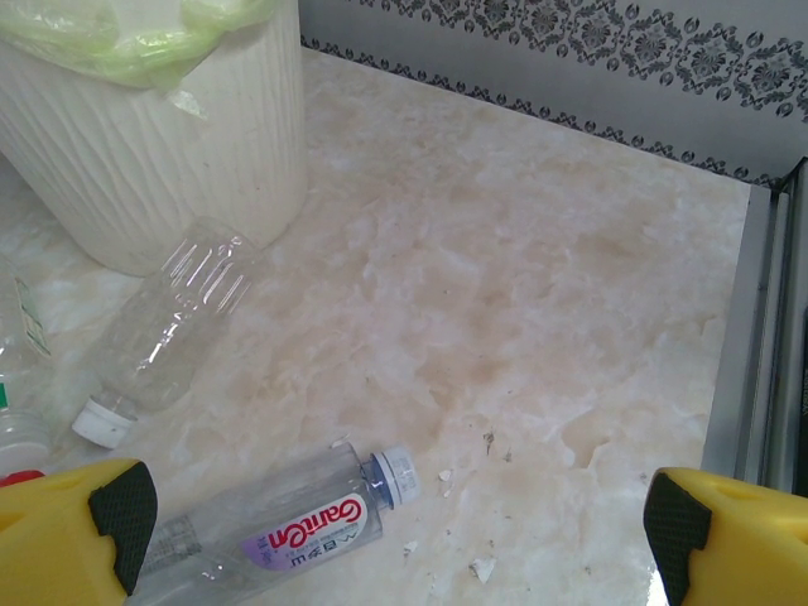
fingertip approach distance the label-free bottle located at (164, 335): 8.6 inches
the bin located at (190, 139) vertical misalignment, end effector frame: 1.2 inches up
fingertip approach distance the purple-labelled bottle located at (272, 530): 4.1 inches
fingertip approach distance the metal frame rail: 10.6 inches
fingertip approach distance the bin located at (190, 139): 10.1 inches
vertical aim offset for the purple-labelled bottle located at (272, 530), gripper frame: 5.4 inches down
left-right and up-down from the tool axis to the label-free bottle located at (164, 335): 6.2 inches left, 3.5 inches down
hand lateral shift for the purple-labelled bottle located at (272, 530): 2.5 inches left
